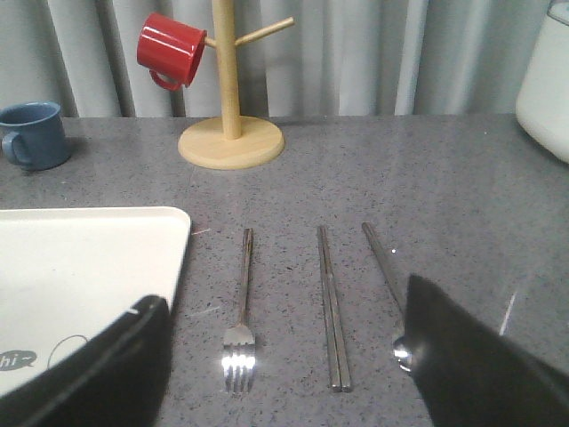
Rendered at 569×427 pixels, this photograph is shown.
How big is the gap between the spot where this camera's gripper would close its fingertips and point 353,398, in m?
0.22

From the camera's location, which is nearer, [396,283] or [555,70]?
[396,283]

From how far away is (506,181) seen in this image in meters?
0.54

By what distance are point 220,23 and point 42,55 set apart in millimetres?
314

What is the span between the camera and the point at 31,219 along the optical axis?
474 mm

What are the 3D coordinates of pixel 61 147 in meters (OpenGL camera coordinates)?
(-0.289, 0.073, -0.579)

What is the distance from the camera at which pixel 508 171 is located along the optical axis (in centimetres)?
56.0

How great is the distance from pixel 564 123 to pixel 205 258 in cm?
45.0

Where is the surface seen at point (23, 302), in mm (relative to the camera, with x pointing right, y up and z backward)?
(-221, -85, -379)

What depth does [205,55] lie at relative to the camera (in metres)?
0.68

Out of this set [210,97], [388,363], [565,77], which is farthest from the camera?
[210,97]

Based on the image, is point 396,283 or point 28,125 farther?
point 28,125

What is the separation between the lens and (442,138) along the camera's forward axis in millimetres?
639

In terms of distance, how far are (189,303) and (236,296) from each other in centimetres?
4.1

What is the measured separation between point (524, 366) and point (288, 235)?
0.38 m

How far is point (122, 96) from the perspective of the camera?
71.8 centimetres

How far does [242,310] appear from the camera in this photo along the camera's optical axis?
36.6 centimetres

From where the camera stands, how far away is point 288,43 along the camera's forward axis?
0.65 meters

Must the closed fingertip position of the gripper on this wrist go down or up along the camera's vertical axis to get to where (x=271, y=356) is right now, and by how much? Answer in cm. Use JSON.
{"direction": "down", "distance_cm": 8.4}

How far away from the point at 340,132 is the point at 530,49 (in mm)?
305

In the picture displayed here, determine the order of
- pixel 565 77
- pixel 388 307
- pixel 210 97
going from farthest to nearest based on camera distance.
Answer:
pixel 210 97 > pixel 565 77 > pixel 388 307

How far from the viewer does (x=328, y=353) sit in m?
0.34

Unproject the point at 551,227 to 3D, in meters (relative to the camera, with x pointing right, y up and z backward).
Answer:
(0.283, -0.025, -0.463)

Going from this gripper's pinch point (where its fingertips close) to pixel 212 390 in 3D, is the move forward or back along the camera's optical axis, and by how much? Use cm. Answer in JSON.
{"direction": "forward", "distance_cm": 19.5}

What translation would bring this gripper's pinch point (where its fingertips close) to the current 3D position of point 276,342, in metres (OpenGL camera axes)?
(-0.007, -0.078, -0.228)

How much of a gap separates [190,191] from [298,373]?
0.897 ft

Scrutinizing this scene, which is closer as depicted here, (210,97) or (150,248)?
(150,248)
